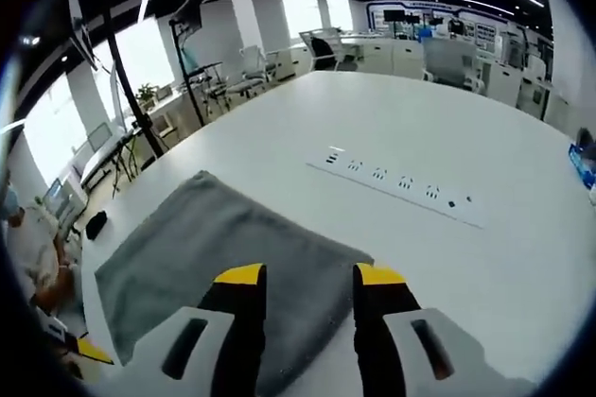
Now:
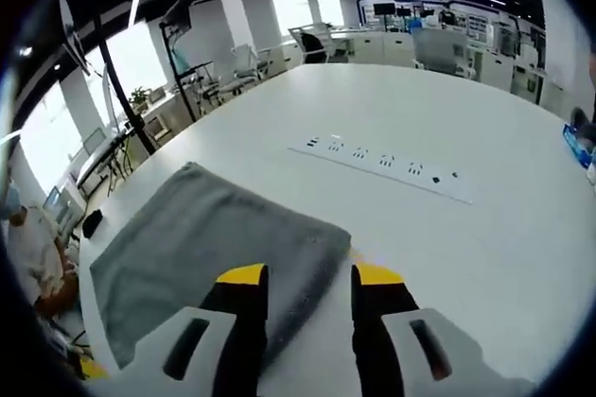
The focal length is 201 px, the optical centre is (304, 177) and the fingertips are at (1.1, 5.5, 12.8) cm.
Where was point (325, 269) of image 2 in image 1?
[344, 295]
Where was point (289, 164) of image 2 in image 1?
[307, 181]
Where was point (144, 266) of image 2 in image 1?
[154, 277]
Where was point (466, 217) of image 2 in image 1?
[476, 241]
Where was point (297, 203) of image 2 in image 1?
[317, 224]
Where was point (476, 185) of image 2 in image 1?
[484, 207]
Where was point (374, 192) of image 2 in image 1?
[392, 215]
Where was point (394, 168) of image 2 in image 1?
[411, 191]
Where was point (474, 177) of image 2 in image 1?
[483, 198]
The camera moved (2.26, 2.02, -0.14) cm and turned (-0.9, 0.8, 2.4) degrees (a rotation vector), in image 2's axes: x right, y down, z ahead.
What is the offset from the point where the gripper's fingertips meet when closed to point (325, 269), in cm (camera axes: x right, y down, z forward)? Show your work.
Same point in image 1: (344, 295)
Lens distortion: too large to triangulate
Depth ≈ 16.7 cm
Right of the camera ≈ 1.9 cm
Down from the camera ≈ 8.4 cm
From the fingertips = (right, down, depth) - fingertips = (1.9, 8.4, 16.7) - (1.1, 5.5, 12.8) = (0.8, 2.9, 3.9) cm
Between the fingers? no
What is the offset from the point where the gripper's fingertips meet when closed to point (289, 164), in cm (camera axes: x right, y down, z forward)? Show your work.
Same point in image 1: (307, 181)
Lens distortion: small
Corrected for the turn = (307, 181) rotated by (0.9, -0.8, -2.4) degrees = (304, 178)
Disparity in x = 304 - 289 = 15 px
Pixels from centre = 304 - 304 = 0 px
Depth = (focal length × move right - pixels from centre × move ahead) / disparity = (201 × 2.26 - 0 × (-0.14)) / 15 = (454.26 - 0) / 15 = 454.26 / 15 = 30.3 cm
Right of the camera = (x - centre x) × depth / focal length = (289 - 304) × 30.3 / 201 = -2.3 cm
Down from the camera = (y - centre y) × depth / focal length = (164 - 177) × 30.3 / 201 = -2.0 cm
From the fingertips = (right, down, depth) - fingertips = (-2.3, -2.0, 30.3) - (1.1, 5.5, 12.8) = (-3.4, -7.5, 17.5) cm
Between the fingers? no
